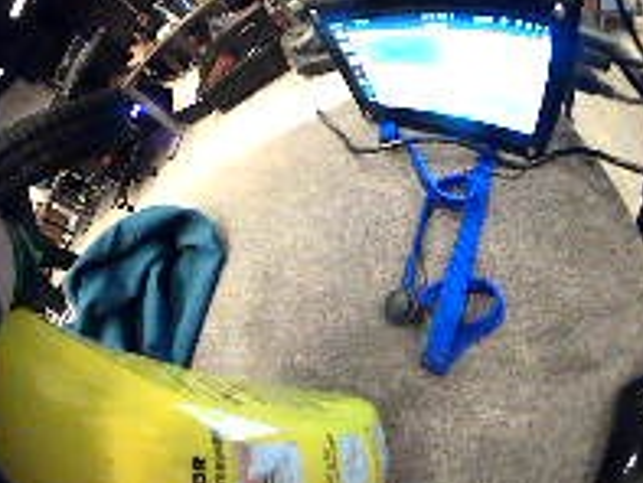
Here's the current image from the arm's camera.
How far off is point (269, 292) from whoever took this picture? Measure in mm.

Roughly 103 millimetres from the viewpoint.

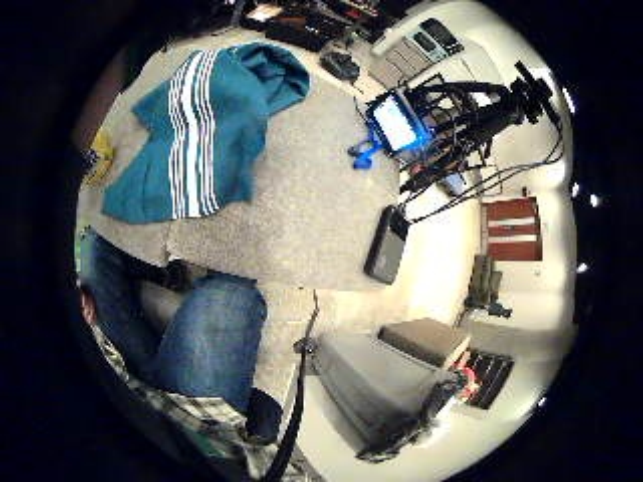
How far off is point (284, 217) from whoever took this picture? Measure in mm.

Roughly 214 millimetres from the viewpoint.

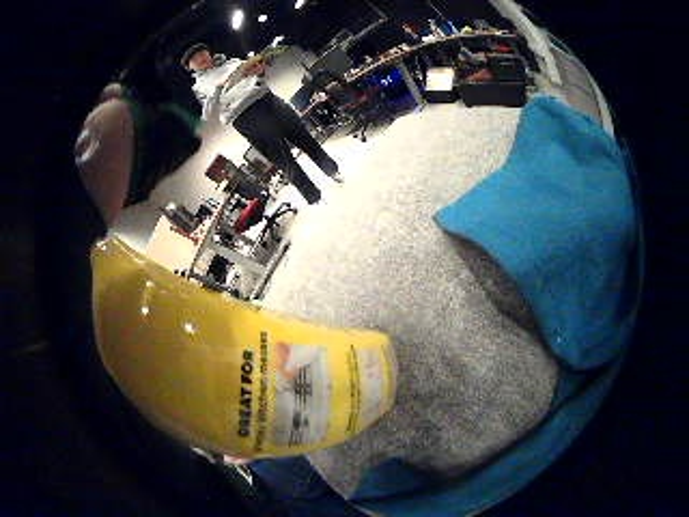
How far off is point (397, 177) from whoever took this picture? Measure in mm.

Roughly 167 millimetres from the viewpoint.

